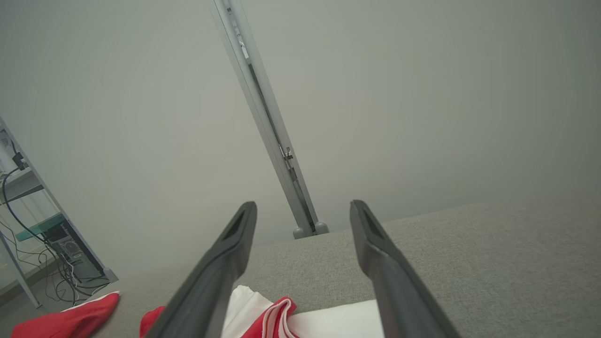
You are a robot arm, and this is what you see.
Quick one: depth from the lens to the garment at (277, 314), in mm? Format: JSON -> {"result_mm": 232}
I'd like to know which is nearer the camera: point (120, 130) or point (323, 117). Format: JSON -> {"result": "point (323, 117)"}
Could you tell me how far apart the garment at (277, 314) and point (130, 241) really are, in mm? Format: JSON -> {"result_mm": 950}
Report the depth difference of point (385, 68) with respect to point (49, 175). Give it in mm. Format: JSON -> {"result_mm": -327}
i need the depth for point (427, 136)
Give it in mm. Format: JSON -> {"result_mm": 569}
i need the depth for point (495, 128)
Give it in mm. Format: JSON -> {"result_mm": 529}
